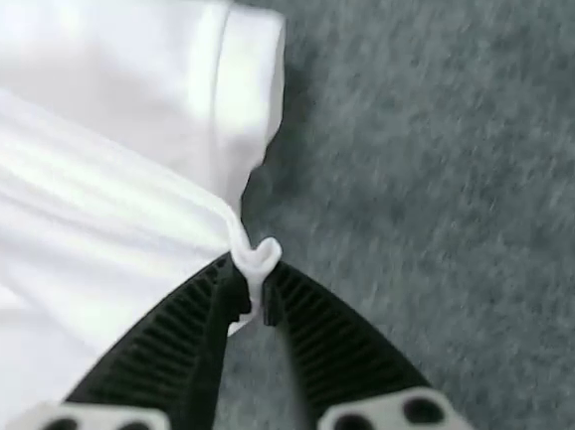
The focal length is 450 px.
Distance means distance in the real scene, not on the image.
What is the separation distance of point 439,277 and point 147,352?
0.473 feet

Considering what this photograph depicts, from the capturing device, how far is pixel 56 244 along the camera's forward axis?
14.6 cm

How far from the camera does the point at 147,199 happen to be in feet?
0.47

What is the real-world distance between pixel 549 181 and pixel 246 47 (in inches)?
5.75

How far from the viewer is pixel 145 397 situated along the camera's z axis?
3.13 inches

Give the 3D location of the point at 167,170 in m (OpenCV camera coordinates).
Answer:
(-0.039, -0.015, 0.146)

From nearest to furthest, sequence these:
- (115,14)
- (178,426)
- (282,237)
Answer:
(178,426), (115,14), (282,237)

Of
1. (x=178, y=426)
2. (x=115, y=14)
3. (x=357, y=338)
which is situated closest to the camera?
(x=178, y=426)

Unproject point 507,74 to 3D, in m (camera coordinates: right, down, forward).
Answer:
(0.096, -0.061, 0.198)

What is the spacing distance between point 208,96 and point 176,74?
1.2 centimetres

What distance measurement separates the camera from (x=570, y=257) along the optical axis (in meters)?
0.20

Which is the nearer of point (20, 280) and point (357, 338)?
point (357, 338)

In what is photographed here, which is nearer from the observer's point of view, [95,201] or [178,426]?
[178,426]

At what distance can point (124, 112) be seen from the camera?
14.8 centimetres

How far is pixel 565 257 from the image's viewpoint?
0.20 meters

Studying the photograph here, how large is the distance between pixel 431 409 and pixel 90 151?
0.12 meters

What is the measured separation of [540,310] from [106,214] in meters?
0.19

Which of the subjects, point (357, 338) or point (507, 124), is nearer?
point (357, 338)

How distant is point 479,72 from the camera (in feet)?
0.65

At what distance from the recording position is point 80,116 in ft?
0.48

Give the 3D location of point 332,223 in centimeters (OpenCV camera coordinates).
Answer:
(1.9, 0.4, 19.1)

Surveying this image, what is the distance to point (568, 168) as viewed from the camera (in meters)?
0.20

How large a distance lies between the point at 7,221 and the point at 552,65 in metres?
0.23
